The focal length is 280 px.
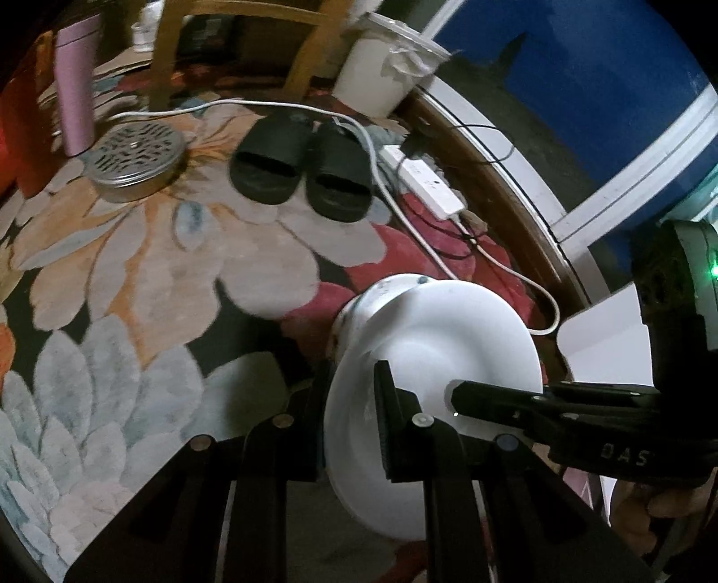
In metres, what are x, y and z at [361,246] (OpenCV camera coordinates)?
(0.003, -0.068, 0.353)

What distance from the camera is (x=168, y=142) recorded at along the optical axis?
241 mm

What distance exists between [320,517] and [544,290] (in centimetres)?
45.3

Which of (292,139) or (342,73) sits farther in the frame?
(342,73)

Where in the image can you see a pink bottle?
(74, 90)

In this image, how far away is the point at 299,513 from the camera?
0.183 metres

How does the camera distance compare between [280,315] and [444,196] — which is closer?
[280,315]

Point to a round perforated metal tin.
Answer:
(135, 157)

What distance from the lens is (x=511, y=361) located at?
0.123m

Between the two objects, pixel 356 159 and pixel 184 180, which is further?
pixel 356 159

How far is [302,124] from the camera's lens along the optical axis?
1.071 feet

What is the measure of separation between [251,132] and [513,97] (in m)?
0.567

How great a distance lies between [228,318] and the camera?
23.6 centimetres

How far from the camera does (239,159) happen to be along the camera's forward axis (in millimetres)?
296

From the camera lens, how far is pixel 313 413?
0.084 m

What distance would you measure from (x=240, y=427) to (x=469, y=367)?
18.4 centimetres

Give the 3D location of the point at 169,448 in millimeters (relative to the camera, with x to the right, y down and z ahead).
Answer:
(-154, 122, 161)

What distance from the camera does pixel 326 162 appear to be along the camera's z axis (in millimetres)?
333

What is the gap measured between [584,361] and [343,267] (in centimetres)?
41.7
